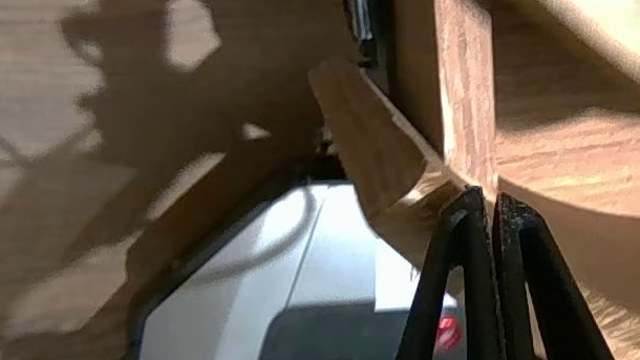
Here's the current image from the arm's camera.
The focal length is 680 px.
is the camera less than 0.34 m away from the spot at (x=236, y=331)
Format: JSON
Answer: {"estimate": false}
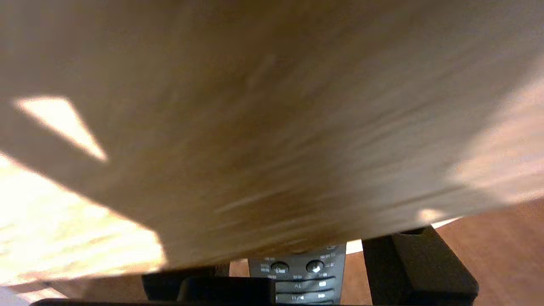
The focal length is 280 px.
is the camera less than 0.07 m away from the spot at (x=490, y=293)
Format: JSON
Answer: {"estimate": false}
